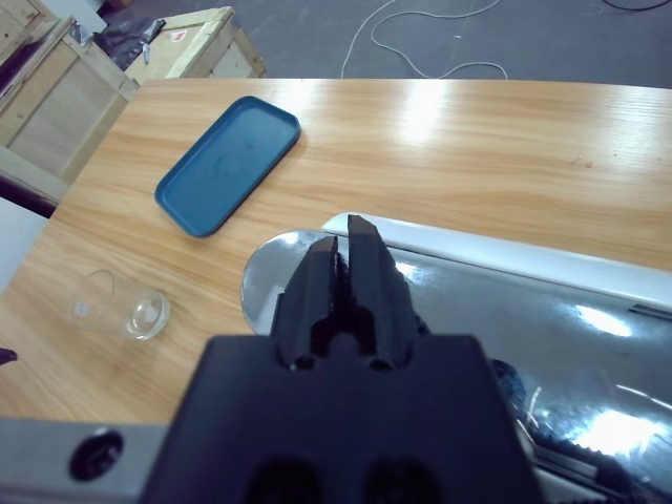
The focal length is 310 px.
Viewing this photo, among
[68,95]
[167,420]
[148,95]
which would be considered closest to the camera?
[167,420]

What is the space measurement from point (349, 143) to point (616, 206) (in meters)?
0.291

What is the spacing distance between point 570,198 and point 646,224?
0.207ft

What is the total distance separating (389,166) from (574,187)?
0.189 metres

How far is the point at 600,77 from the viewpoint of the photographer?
113.5cm

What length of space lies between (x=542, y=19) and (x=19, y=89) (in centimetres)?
182.3

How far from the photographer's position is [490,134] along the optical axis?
345 mm

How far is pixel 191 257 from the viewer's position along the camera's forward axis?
41.9 cm

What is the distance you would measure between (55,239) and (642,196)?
81.2cm

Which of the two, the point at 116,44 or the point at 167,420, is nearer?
the point at 167,420

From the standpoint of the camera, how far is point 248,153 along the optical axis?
0.450 meters

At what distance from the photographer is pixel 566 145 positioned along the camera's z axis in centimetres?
31.5

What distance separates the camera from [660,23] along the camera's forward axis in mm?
1126

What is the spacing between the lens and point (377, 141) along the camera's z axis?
39.1 cm

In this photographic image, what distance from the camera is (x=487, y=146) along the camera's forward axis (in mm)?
342

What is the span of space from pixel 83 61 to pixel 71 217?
502 millimetres

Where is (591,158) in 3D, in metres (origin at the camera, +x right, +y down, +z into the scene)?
(0.243, -0.106, 0.303)

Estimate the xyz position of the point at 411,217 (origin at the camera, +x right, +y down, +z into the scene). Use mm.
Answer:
(73, -53, 340)

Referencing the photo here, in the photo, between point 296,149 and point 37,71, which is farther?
point 37,71

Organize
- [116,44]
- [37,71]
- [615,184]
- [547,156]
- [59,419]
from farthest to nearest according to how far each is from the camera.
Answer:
[116,44] > [37,71] > [59,419] > [547,156] > [615,184]

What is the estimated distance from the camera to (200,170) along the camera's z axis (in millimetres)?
471

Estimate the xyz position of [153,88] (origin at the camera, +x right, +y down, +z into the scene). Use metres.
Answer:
(-0.371, -0.346, 0.601)
